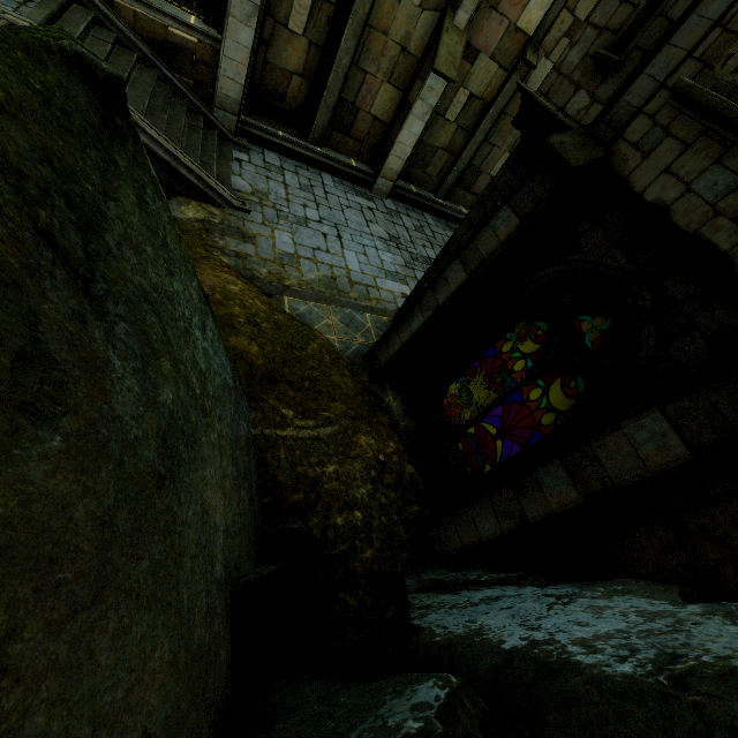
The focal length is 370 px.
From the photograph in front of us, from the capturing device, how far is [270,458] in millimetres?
5379

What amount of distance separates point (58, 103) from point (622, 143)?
572 cm

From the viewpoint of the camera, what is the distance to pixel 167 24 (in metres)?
9.91

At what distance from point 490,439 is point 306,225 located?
8.03m

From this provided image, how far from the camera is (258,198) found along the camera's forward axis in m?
10.8

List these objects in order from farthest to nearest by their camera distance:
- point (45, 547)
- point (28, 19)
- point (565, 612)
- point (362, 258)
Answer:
point (362, 258), point (28, 19), point (565, 612), point (45, 547)

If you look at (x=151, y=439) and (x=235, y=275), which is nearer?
(x=151, y=439)

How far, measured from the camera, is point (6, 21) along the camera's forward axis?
6387 millimetres

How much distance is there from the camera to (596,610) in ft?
8.41

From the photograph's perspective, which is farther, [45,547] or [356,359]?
[356,359]

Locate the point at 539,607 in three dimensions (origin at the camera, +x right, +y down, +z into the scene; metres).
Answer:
(1.32, 1.85, 2.87)

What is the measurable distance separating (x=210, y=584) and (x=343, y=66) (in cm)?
1480

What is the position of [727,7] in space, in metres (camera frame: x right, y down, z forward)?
(3.75, -3.79, 3.87)

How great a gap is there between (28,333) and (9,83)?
914mm

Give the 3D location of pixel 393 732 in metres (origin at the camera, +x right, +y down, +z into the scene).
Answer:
(0.09, 1.39, 1.41)

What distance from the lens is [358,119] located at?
13.6 m

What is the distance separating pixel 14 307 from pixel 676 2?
23.3 feet

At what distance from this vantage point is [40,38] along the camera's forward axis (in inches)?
56.3

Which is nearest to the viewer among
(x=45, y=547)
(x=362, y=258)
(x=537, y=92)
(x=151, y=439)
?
(x=45, y=547)

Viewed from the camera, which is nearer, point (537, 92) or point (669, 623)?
point (669, 623)

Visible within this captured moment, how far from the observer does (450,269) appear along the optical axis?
6496mm

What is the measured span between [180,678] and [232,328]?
5.28 meters

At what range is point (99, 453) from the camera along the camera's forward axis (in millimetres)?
1233
